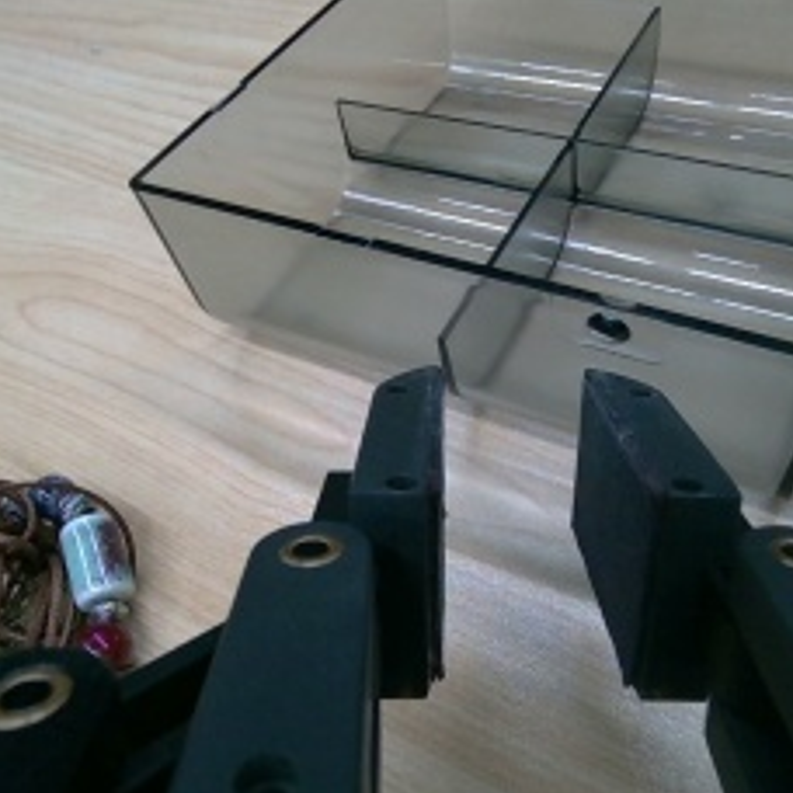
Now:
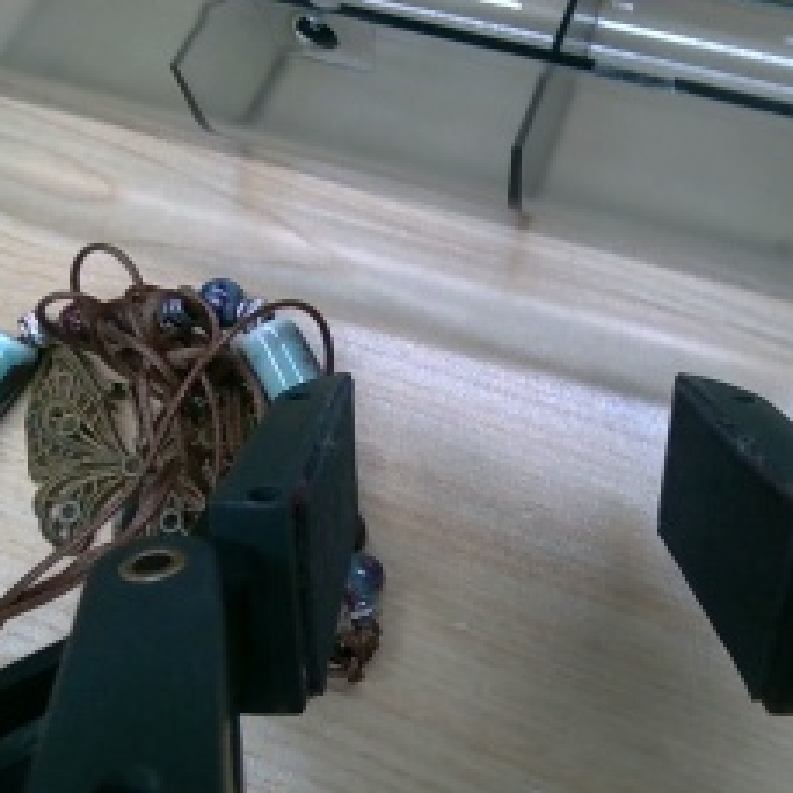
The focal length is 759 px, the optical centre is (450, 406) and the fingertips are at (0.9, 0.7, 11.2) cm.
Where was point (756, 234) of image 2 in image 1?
out of view
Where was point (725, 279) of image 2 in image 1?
out of view
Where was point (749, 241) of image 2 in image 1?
out of view
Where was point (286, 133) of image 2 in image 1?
[525, 400]
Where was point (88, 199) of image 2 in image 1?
[324, 448]
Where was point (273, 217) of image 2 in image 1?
[508, 480]
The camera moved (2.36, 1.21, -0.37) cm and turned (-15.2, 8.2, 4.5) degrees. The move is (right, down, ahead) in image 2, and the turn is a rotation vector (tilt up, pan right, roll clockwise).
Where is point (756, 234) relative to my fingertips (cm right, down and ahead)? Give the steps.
Same point in image 1: out of view, so can't triangulate
Estimated depth: about 12.5 cm
Right of the camera = (x - centre x) * depth / focal length = (756 - 450) * 12.5 / 759 = 5.0 cm
Down from the camera = (y - centre y) * depth / focal length = (234 - 406) * 12.5 / 759 = -2.8 cm
From the fingertips = (right, down, depth) - fingertips = (5.0, -2.8, 12.5) - (0.9, 0.7, 11.2) = (4.1, -3.5, 1.3) cm
Between the fingers? no
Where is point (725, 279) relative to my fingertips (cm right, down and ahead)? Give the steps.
Same point in image 1: out of view, so can't triangulate
Estimated depth: about 13.5 cm
Right of the camera = (x - centre x) * depth / focal length = (725 - 450) * 13.5 / 759 = 4.9 cm
Down from the camera = (y - centre y) * depth / focal length = (279 - 406) * 13.5 / 759 = -2.3 cm
From the fingertips = (right, down, depth) - fingertips = (4.9, -2.3, 13.5) - (0.9, 0.7, 11.2) = (4.0, -3.0, 2.3) cm
Between the fingers? no
